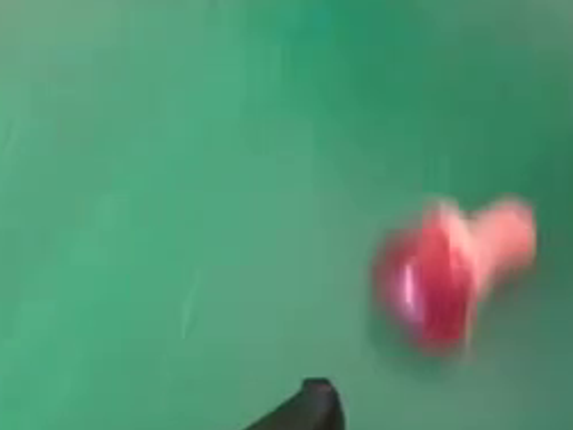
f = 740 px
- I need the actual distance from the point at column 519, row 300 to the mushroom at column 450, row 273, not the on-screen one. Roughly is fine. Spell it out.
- two centimetres
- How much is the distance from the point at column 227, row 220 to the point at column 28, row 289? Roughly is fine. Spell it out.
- four centimetres
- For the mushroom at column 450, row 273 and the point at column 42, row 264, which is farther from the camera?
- the point at column 42, row 264
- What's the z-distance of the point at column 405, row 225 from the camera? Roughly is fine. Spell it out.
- sixteen centimetres
